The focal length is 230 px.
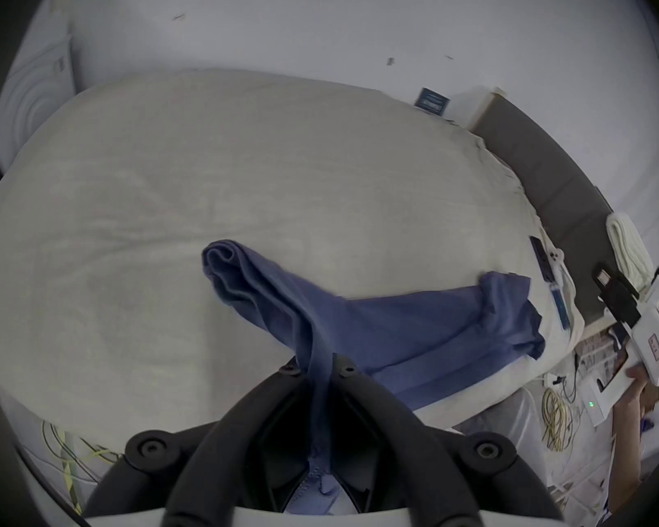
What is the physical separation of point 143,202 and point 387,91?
1.14 metres

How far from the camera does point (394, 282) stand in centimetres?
35.5

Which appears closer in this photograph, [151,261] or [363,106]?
[151,261]

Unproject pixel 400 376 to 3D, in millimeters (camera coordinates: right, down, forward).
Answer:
(90, 144, 265)

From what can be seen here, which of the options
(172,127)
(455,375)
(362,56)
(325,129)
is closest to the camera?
(455,375)

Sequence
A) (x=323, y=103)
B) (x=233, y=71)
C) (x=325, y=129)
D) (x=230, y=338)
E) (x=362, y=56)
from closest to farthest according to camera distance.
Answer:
(x=230, y=338) → (x=325, y=129) → (x=323, y=103) → (x=233, y=71) → (x=362, y=56)

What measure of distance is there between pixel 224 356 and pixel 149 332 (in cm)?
9.9

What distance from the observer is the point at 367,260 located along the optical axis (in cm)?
35.9

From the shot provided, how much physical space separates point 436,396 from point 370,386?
28.6cm

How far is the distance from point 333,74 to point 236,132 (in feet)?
2.41

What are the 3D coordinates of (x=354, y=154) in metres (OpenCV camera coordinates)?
(0.059, -0.253, 0.495)

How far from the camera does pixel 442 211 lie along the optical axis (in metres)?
0.49

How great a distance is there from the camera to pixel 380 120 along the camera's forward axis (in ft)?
2.18

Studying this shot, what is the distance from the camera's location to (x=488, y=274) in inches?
15.86

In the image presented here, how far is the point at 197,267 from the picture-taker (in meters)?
0.27

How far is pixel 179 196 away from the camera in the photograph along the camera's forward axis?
313mm

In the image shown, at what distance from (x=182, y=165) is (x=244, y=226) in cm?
19.3

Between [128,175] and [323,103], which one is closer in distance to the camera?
[128,175]

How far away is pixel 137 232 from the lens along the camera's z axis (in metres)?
0.26

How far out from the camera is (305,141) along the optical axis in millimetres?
472

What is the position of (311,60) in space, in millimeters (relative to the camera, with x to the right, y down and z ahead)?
(-74, -894, 756)

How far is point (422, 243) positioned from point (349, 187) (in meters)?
0.18

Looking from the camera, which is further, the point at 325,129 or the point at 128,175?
the point at 325,129
